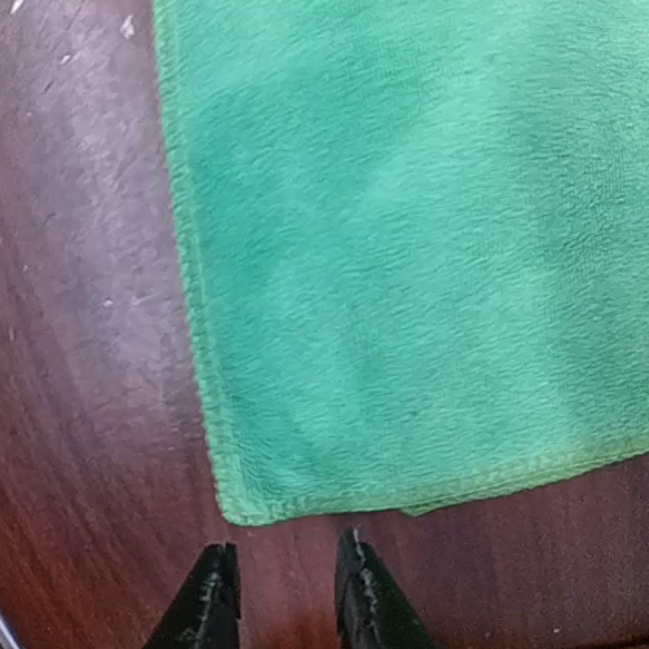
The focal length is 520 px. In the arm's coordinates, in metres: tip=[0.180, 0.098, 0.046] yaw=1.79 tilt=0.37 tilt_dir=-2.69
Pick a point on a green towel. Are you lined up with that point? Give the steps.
Green towel: at (466, 151)
Going straight down, the gripper lands at: (300, 490)
Offset right in the picture ≈ 0.042 m
Offset up in the picture ≈ 0.085 m
Picture right, in the arm's axes = (cos(yaw), sin(yaw)) = (cos(1.79), sin(1.79)) = (-0.217, 0.976)
Picture up, in the arm's axes = (-sin(yaw), cos(yaw)) = (-0.976, -0.217)
Move = offset right · picture right + offset up · picture up = 0.042 · (-0.217, 0.976) + 0.085 · (-0.976, -0.217) = (-0.092, 0.023) m
New position = tip + move = (0.180, 0.098) + (-0.092, 0.023) = (0.088, 0.121) m
Distance to move = √((-0.092)² + 0.023²) = 0.095 m
Lined up (within 0.02 m)? 0.095 ≥ 0.02, so no
